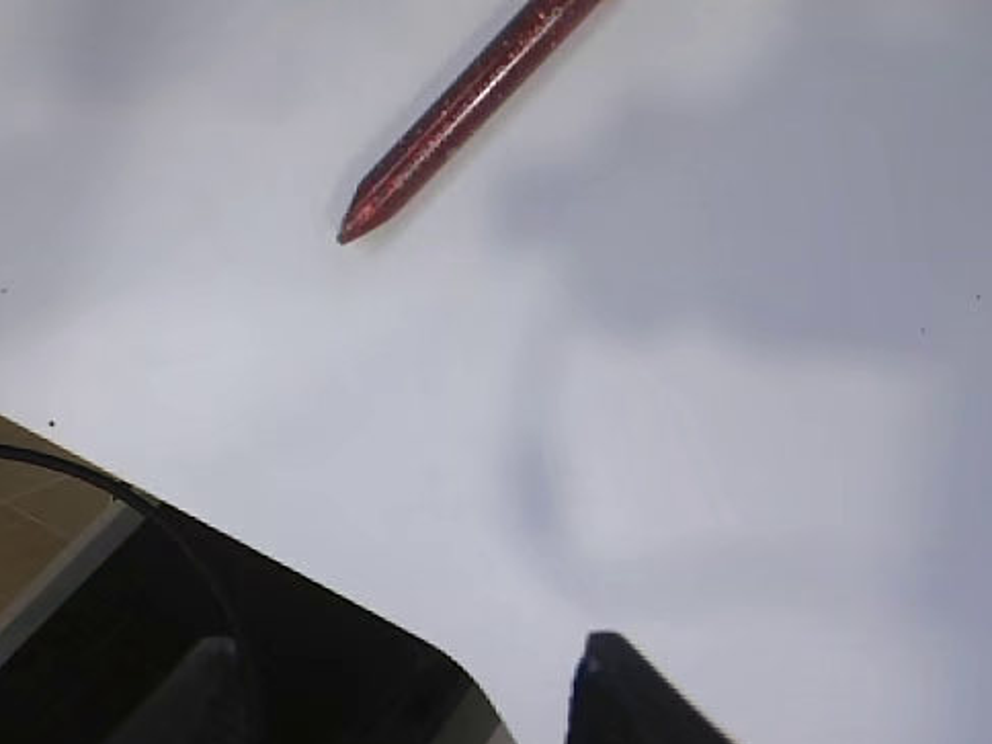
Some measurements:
<question>Side offset from my fingertips to the red pen? Give it in cm. Just the number. Use signs: + is left.</question>
<answer>-2.3</answer>
<question>End effector frame, image vertical: up or down toward the red pen?</question>
<answer>up</answer>
<question>What depth would a depth sensor at the camera report for the red pen? Give it in cm. Just the number.</question>
<answer>28.7</answer>
